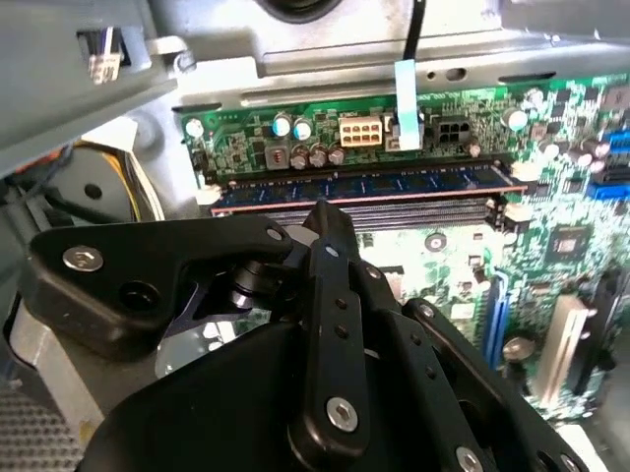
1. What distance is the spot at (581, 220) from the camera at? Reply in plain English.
The spot at (581, 220) lies at roughly 206mm from the camera.
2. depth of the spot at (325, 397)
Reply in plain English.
From the look of it, the spot at (325, 397) is 63mm from the camera.
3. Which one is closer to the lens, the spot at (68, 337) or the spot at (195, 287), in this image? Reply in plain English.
In this photo, of the spot at (68, 337) and the spot at (195, 287), the one closer to the camera is the spot at (68, 337).
